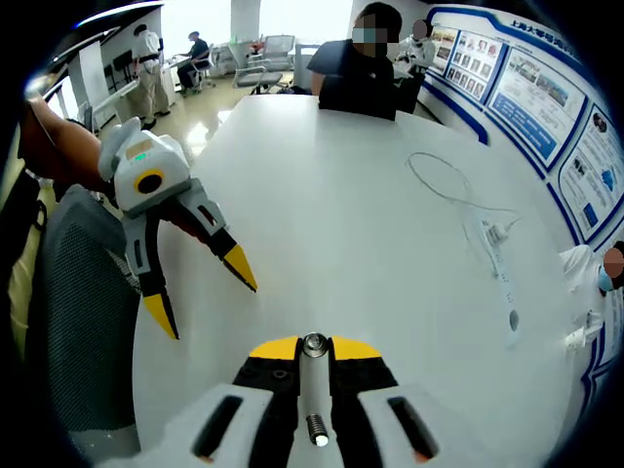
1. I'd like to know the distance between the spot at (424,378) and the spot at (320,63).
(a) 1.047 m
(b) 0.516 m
(a) 1.047 m
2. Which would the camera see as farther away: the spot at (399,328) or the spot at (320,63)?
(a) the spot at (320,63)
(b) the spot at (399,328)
(a) the spot at (320,63)
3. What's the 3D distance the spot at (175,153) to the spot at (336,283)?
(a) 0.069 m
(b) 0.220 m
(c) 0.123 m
(b) 0.220 m
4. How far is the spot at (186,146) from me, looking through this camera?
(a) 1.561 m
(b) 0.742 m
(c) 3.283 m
(a) 1.561 m
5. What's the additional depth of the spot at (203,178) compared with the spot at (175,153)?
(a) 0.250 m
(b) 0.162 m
(b) 0.162 m
